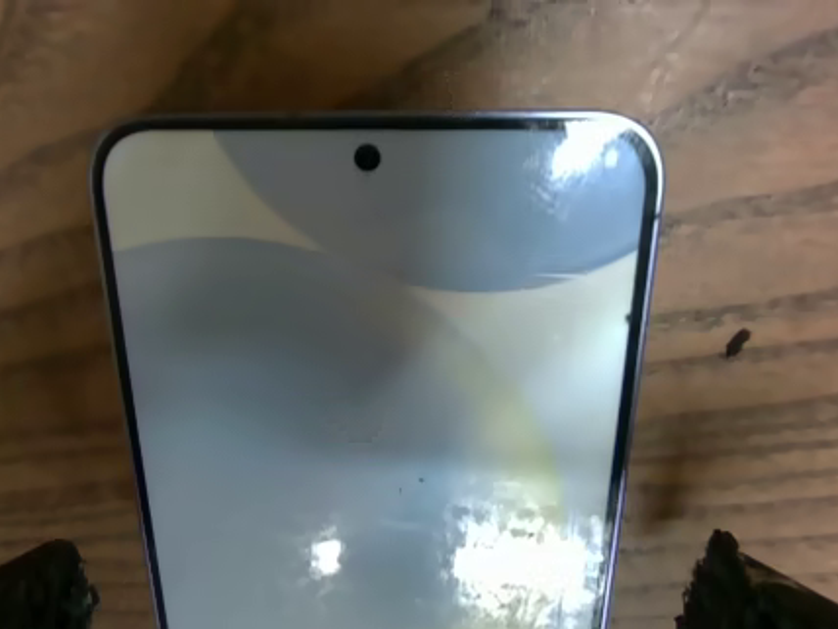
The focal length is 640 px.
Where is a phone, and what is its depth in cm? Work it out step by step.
Pixel: (382, 392)
Edges: (126, 408), (635, 408)
Apparent size = 635 − 126 = 509 px
Physical size ≈ 7.5 cm
Depth = focal length × physical size / apparent size = 640 × 7.5 / 509 = 9.4 cm
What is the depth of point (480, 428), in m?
0.093
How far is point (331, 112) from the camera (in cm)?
8.8
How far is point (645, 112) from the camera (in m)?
0.086
